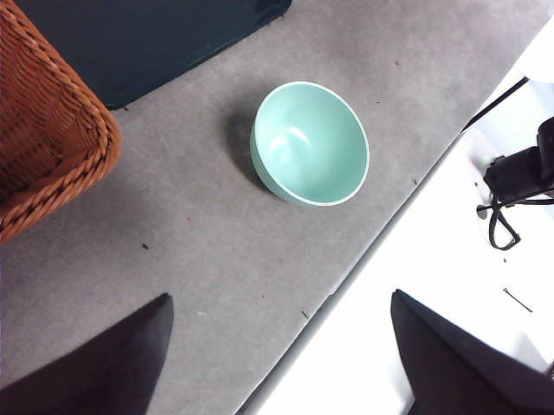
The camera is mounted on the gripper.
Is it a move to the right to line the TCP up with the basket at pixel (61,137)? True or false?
false
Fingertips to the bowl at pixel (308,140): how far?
approx. 31.0 centimetres
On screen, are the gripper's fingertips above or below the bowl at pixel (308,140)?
below
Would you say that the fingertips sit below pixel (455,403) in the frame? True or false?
false
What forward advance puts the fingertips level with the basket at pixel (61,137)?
approx. 19.1 centimetres
